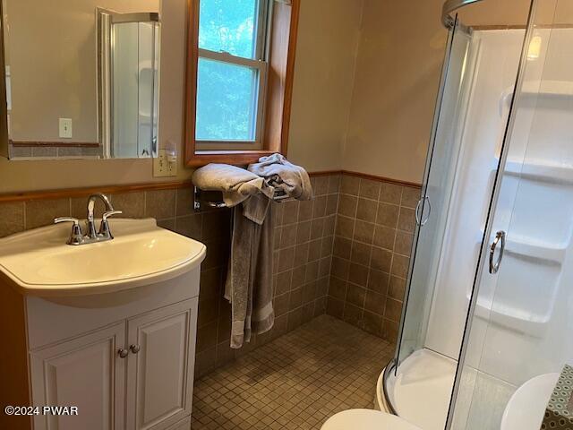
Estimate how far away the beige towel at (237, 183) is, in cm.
189.9
